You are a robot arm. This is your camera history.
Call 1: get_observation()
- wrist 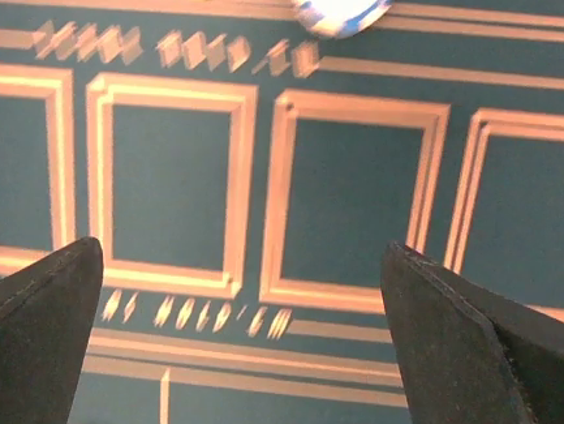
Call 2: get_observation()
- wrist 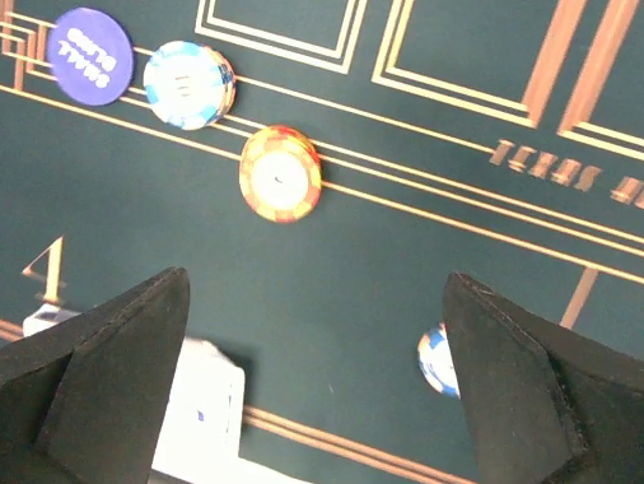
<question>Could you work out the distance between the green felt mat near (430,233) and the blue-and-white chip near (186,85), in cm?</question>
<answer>14.0</answer>
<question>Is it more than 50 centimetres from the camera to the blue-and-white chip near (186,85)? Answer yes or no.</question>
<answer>No.</answer>
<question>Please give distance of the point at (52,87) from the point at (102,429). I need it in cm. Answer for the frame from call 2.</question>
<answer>23.5</answer>
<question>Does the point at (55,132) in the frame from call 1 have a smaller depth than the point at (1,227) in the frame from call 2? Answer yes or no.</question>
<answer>Yes.</answer>
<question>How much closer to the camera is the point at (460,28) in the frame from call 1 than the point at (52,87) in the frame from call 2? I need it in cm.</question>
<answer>3.6</answer>
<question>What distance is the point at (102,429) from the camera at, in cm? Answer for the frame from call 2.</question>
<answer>9.3</answer>
